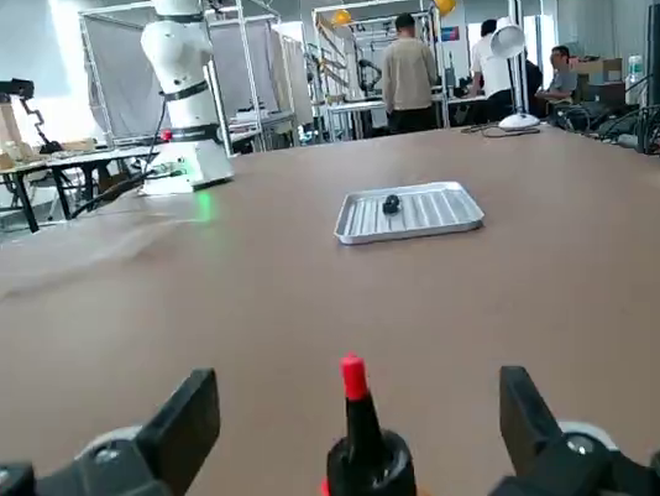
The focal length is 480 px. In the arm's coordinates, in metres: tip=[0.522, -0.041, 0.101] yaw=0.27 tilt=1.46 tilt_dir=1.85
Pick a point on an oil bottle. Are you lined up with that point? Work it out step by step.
Oil bottle: pixel (360, 436)
Where the gripper would land, going straight down: below the picture
Offset right in the picture ~ 0.002 m
Offset up in the picture ~ -0.036 m (measured parallel to the ground, though from here the point appears above the landing spot)
Picture right, in the arm's axes = (cos(yaw), sin(yaw)) = (cos(0.27), sin(0.27)) = (0.964, 0.267)
Picture up, in the arm's axes = (-sin(yaw), cos(yaw)) = (-0.267, 0.964)
Move = offset right * picture right + offset up * picture up = 0.002 * (0.964, 0.267) + (-0.036) * (-0.267, 0.964) = (0.012, -0.034) m
Target = tip + move = (0.522, -0.041) + (0.012, -0.034) = (0.534, -0.075) m
Distance to move = sqrt(0.012**2 + (-0.034)**2) = 0.036 m
Lined up (within 0.02 m)? 0.036 >= 0.02, so no
